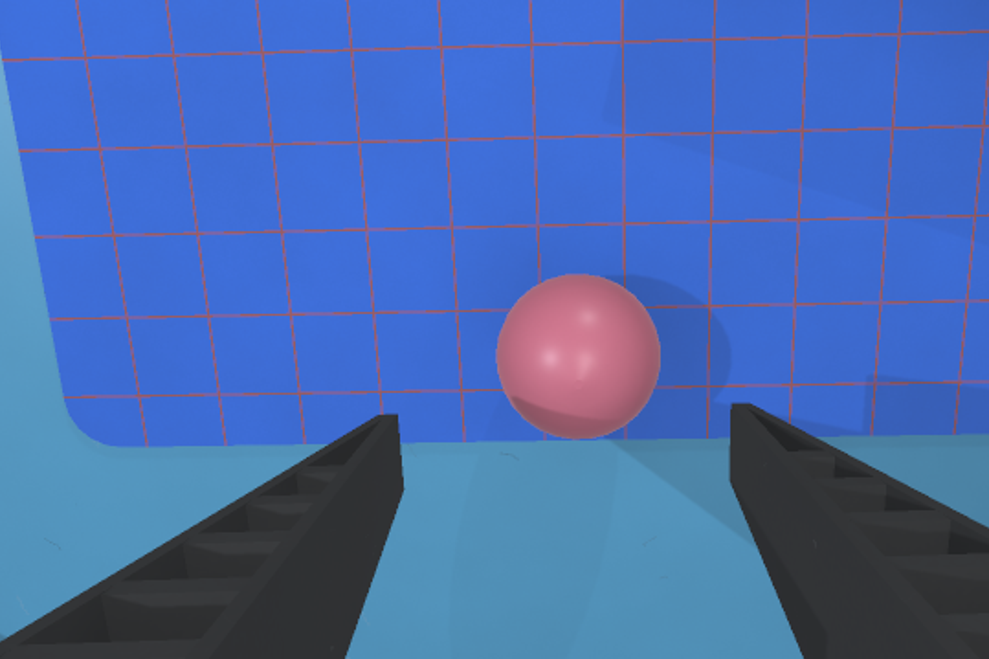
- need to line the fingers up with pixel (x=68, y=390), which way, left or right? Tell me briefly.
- Left, I think.
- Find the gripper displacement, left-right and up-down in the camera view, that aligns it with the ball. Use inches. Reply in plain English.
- 0.1 in right and 0.5 in up to line up with the ball.
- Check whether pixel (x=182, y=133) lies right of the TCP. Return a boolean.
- False
